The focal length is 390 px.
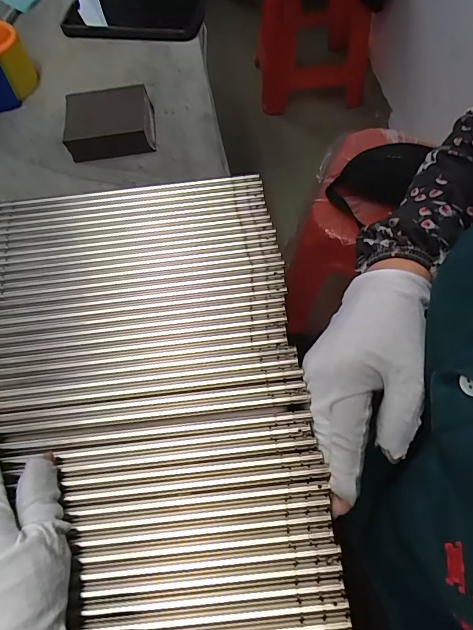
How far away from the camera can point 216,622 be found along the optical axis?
0.20 meters

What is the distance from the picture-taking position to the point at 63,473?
0.24m

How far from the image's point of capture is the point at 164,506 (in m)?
0.23

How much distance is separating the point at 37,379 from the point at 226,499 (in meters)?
0.15

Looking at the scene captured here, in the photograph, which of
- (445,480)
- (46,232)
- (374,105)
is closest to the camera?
(445,480)

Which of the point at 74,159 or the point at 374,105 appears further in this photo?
the point at 374,105

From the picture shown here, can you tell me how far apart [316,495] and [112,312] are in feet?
0.61

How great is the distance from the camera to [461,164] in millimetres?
276

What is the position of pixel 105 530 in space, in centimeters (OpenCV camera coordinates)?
(-7.5, 12.4, 22.4)

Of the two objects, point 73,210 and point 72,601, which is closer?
point 72,601

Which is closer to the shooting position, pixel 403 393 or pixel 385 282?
pixel 403 393

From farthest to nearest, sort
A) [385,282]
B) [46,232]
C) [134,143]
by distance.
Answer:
[134,143] → [46,232] → [385,282]

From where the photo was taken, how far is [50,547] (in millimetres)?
199

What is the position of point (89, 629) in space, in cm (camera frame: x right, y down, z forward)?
(-7.6, 16.3, 20.3)

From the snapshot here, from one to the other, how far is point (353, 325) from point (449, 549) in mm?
118

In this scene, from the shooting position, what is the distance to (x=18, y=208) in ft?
1.12

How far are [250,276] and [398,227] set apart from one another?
110 mm

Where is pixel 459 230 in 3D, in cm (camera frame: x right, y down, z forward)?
(14.8, -5.6, 25.9)

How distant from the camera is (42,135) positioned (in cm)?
39.2

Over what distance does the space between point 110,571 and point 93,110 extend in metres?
0.37

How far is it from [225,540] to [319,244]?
1.736 ft

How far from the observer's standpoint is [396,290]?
0.24 m

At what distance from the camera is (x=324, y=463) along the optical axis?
23.4 cm
